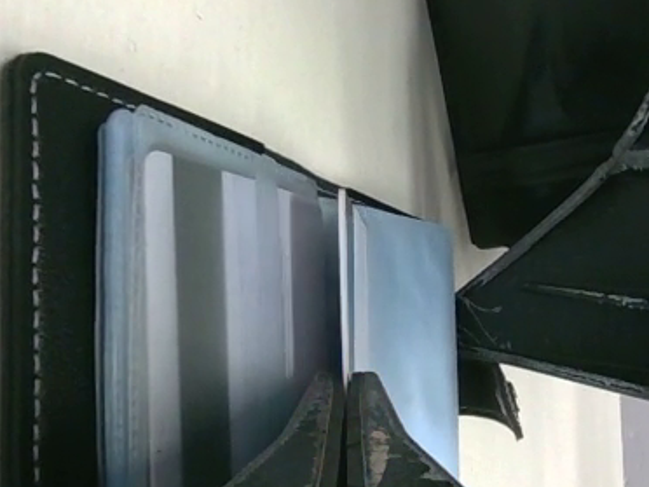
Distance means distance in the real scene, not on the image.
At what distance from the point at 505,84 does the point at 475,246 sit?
6.4 cm

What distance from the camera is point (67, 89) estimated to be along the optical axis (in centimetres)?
11.3

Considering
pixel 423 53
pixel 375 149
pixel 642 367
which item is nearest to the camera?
pixel 642 367

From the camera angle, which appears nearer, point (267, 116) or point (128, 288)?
point (128, 288)

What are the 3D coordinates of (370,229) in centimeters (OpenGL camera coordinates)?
(1.2, 0.3, -19.3)

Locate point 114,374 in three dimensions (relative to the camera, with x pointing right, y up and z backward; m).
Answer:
(-0.031, -0.019, -0.110)

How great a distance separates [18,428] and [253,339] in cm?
4.8

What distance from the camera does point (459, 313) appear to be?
22.5cm

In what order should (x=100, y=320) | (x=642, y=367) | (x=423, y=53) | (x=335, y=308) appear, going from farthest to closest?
1. (x=423, y=53)
2. (x=642, y=367)
3. (x=335, y=308)
4. (x=100, y=320)

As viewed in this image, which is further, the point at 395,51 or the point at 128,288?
the point at 395,51

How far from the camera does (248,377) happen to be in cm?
13.6

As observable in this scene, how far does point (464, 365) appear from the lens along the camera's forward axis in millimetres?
230

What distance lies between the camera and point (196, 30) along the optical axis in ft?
0.497

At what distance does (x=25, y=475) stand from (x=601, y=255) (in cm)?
15.5

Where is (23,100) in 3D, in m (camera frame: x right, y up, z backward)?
(-0.040, 0.019, -0.104)

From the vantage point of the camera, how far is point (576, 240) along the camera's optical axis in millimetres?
204

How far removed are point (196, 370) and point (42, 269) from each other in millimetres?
31

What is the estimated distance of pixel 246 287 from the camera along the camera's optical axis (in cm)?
13.9

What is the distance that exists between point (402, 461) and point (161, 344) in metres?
0.043

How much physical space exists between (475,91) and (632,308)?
0.111 m

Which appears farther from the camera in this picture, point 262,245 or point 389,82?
point 389,82

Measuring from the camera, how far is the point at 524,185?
0.885ft

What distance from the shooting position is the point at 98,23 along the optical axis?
12.7cm
